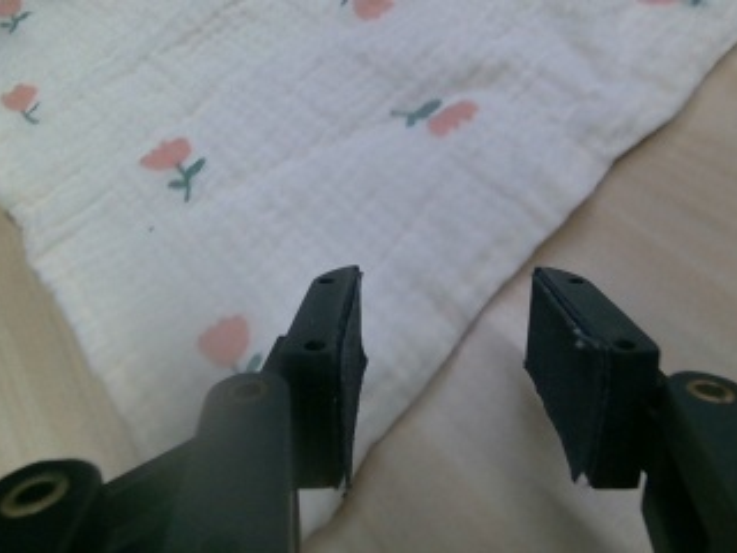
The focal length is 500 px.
From where the picture was taken, point (616, 326) is about 7.4 centimeters away.
Looking through the camera, point (415, 160) is about 15.6 centimeters away.
Point (233, 415) appears at a camera distance of 6.4 centimeters.
Between point (424, 360) and point (634, 457), the one closer to the camera is point (634, 457).
The photo places point (599, 245) at a depth of 13.1 centimeters.
